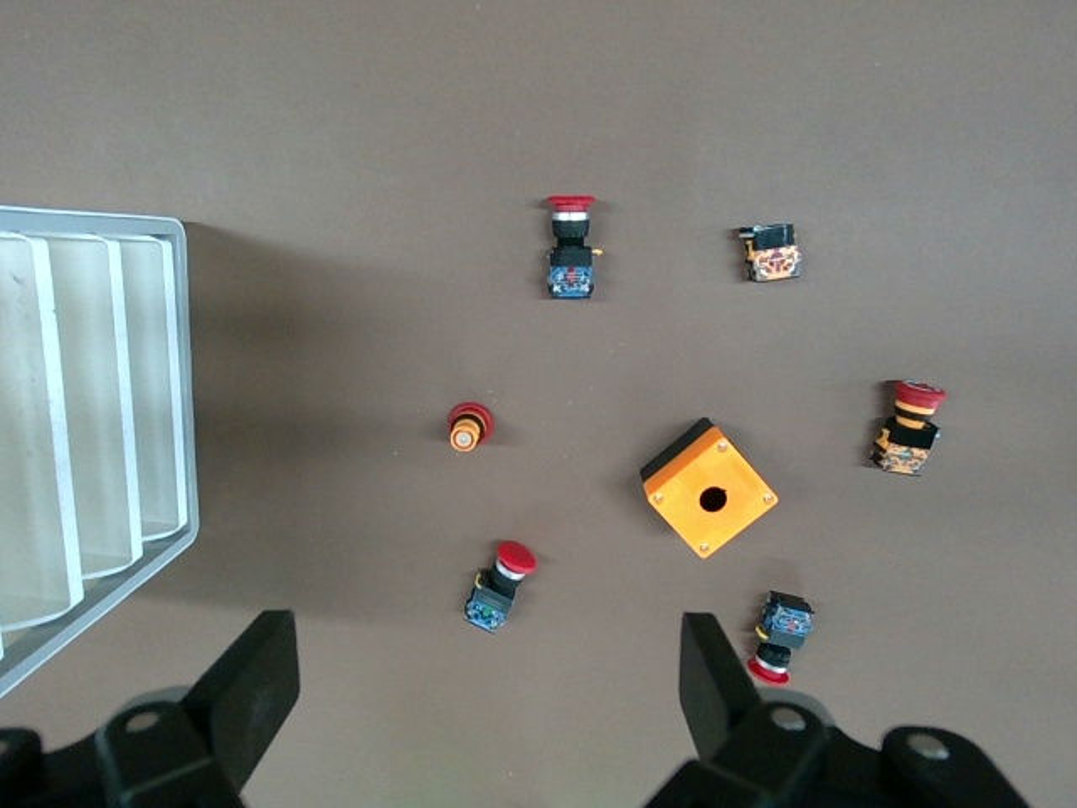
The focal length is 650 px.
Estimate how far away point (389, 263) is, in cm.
53.7
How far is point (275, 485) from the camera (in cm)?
58.9
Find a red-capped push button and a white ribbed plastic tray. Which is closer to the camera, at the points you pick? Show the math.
Red-capped push button: pixel (500, 583), depth: about 58.4 cm
White ribbed plastic tray: pixel (86, 423), depth: about 46.4 cm
Compare the depths: 46.4 < 58.4
Closer to the camera: white ribbed plastic tray
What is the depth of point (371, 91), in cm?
50.4
